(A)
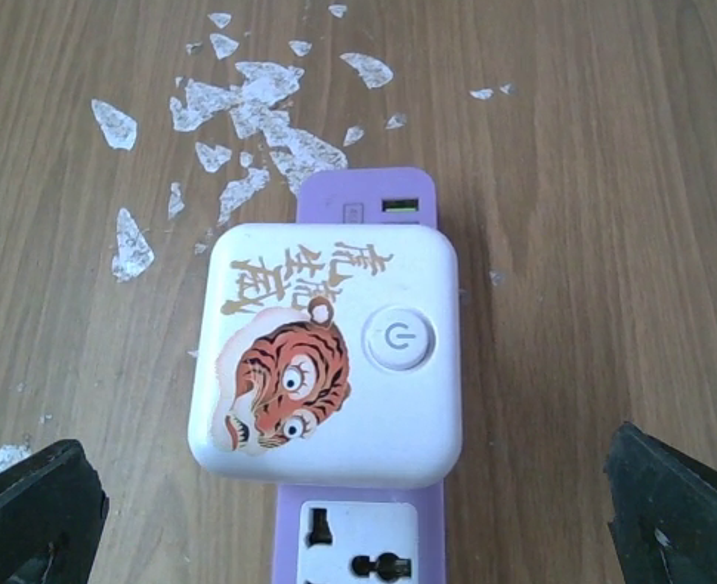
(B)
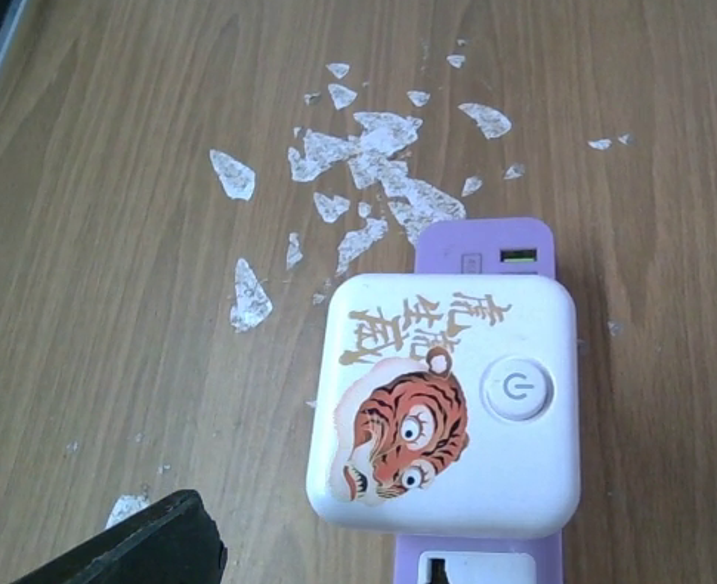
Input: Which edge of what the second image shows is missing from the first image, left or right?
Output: left
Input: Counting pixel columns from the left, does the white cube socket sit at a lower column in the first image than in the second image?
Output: yes
